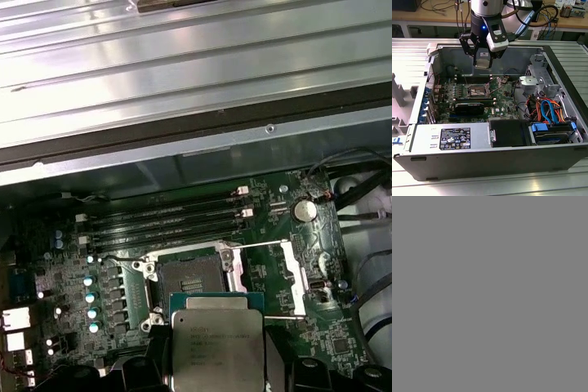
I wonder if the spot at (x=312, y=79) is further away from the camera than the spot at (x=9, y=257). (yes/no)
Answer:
yes
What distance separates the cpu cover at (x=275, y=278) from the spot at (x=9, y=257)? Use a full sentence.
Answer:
Going straight from the cpu cover at (x=275, y=278) to the spot at (x=9, y=257) covers 23.6 cm.
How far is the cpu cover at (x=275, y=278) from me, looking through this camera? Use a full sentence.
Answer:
The cpu cover at (x=275, y=278) appears at a camera distance of 29.3 cm.
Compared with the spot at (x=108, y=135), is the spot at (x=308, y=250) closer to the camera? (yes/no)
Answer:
no
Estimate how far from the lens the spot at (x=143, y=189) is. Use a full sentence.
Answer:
The spot at (x=143, y=189) has a depth from the camera of 28.8 cm.
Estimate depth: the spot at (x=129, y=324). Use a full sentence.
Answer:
From the lens, the spot at (x=129, y=324) is about 29.0 cm away.
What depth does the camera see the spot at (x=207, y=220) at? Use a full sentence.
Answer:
The depth of the spot at (x=207, y=220) is 29.9 cm.
